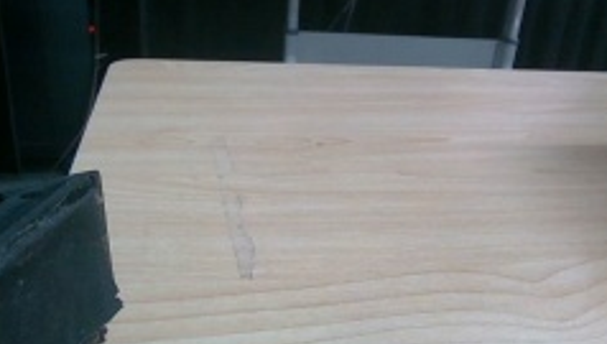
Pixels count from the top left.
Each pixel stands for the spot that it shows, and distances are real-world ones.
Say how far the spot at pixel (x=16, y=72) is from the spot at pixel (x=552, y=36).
About 126.8cm.
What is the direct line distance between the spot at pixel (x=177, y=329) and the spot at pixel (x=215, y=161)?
About 12.9cm.
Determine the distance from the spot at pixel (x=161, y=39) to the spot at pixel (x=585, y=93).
About 95.3cm.
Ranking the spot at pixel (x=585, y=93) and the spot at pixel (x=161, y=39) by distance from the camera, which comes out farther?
The spot at pixel (x=161, y=39).
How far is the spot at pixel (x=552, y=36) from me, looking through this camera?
About 139.7cm.
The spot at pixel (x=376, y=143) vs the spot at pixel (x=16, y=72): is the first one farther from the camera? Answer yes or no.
No.
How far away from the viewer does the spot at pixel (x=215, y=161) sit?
About 30.3cm.
